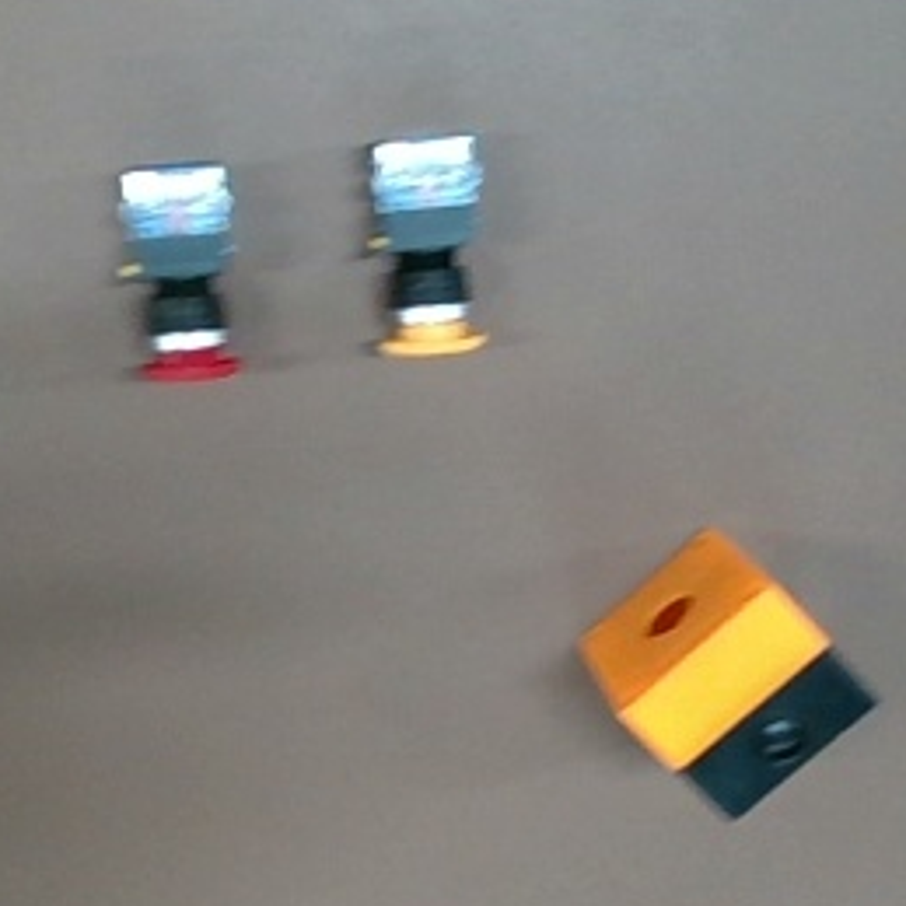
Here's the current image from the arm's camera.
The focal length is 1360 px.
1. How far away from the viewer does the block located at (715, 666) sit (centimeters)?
Around 48.6 cm.
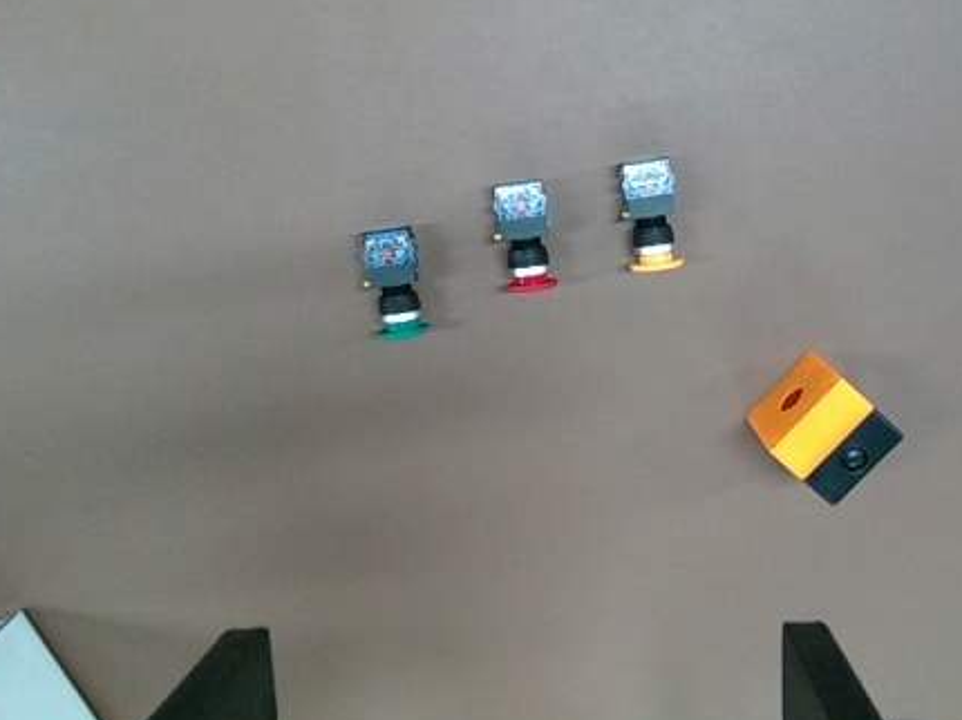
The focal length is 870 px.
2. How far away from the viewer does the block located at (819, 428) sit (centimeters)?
Around 59.3 cm.
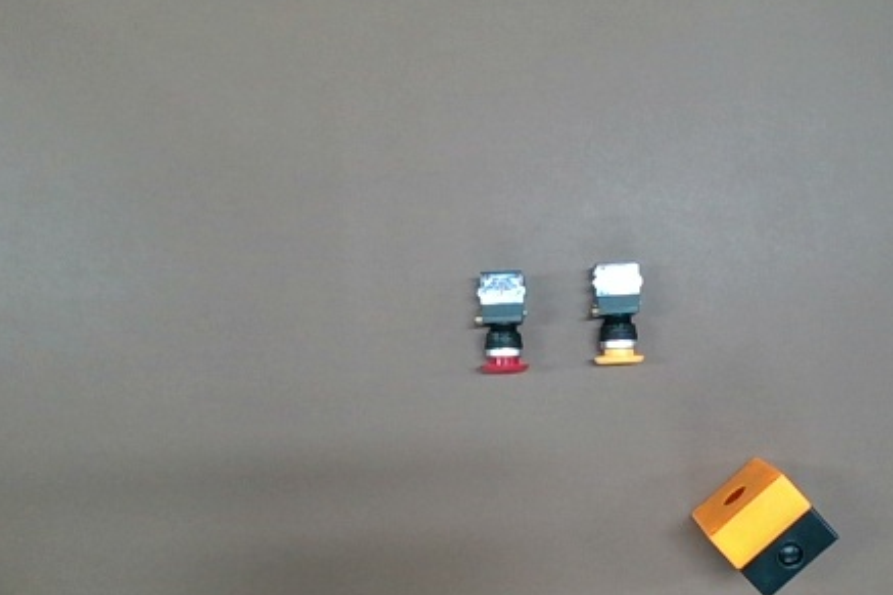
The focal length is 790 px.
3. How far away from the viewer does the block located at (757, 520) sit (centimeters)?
Around 57.5 cm.
